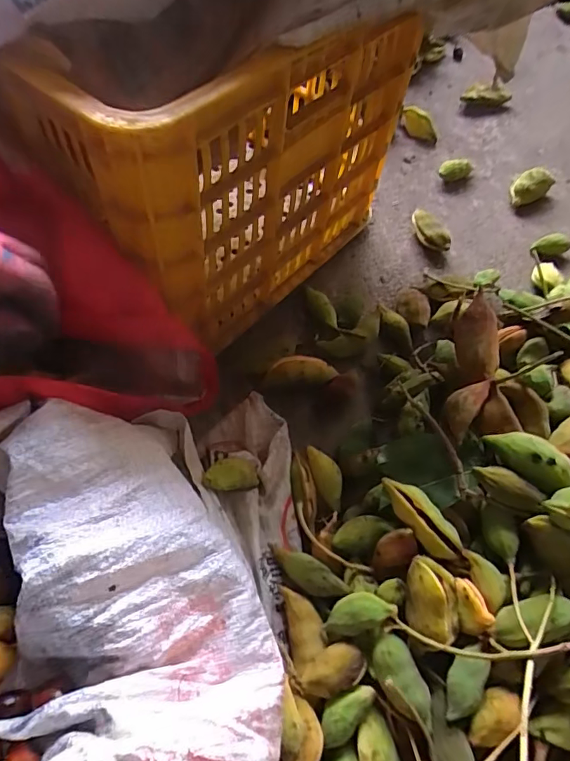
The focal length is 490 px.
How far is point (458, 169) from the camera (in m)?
0.742
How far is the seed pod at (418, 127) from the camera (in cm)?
78.7
